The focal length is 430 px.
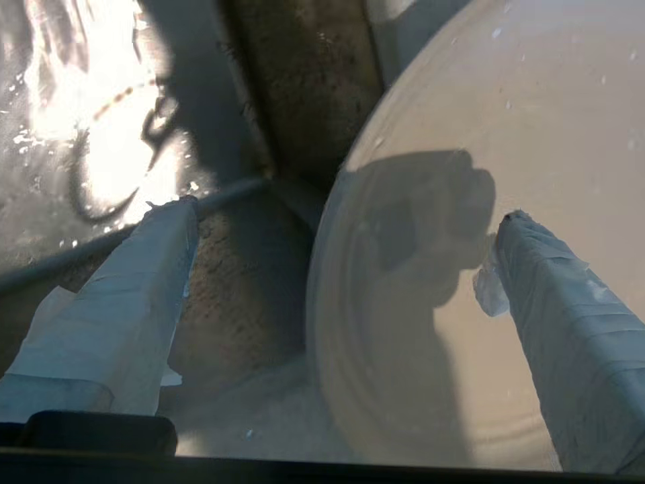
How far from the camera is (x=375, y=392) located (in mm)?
160

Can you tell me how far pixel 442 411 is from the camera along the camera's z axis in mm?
181

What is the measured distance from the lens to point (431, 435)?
0.180m

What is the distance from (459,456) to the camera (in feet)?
0.608

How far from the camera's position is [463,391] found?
7.23 inches

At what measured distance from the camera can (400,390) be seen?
6.57 inches

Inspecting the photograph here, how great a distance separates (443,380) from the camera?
17.7 cm

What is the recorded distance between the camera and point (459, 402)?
185 mm

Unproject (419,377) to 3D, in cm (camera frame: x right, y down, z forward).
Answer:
(3.7, 5.3, 17.0)
